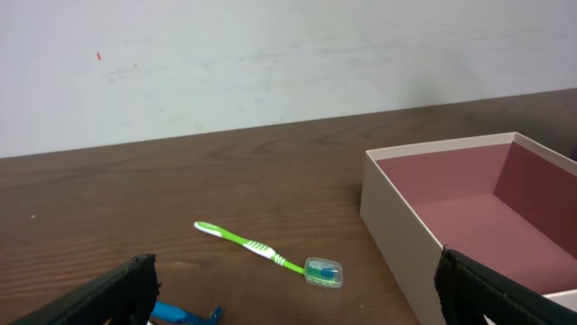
How far must I translate sideways so my jaws align with the toothbrush near 321,271 (centimeters)? Tell me briefly. 3.0 centimetres right, roughly.
How much approach distance remains between the fingertips and the toothbrush near 321,271 (centimeters)? Tell me briefly. The toothbrush near 321,271: 13.3 centimetres.
